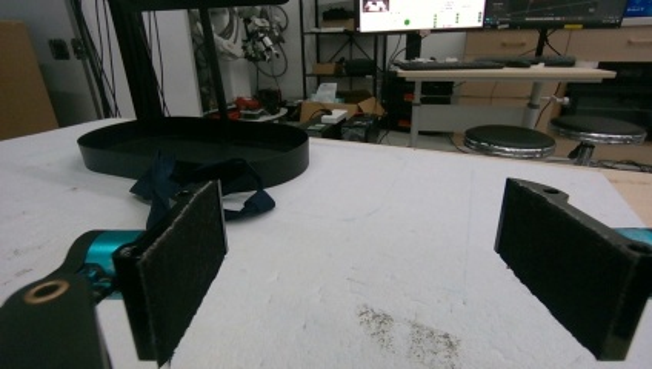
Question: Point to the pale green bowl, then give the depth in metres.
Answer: Pale green bowl not visible

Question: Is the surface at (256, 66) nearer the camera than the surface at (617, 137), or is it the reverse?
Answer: surface at (617, 137)

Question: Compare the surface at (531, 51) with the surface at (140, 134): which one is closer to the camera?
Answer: surface at (140, 134)

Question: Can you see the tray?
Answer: Yes

